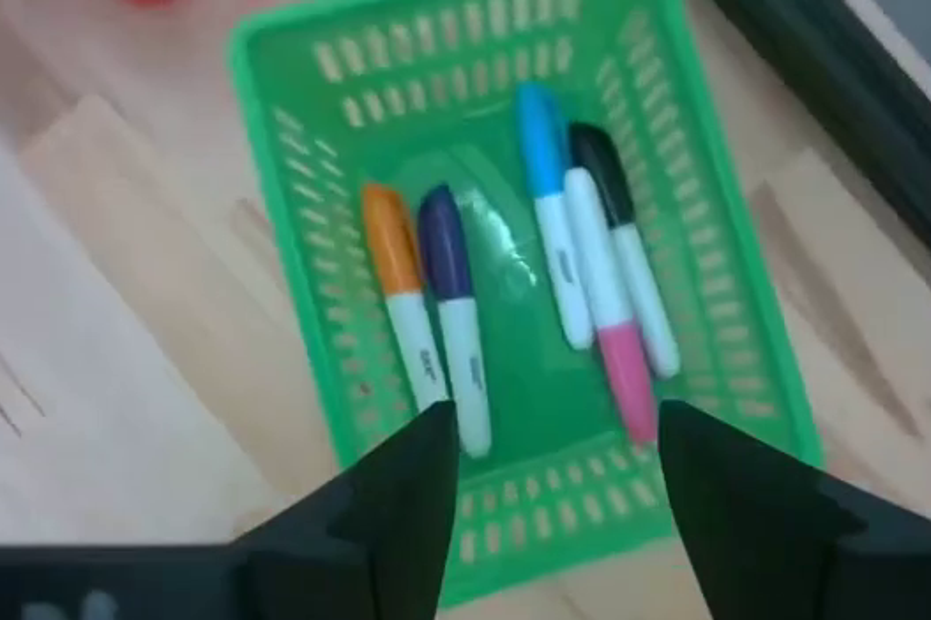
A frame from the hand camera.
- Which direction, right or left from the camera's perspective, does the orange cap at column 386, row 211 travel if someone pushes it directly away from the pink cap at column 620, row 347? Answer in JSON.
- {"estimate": "left"}
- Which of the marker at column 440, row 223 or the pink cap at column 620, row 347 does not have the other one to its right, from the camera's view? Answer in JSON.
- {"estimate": "the pink cap"}
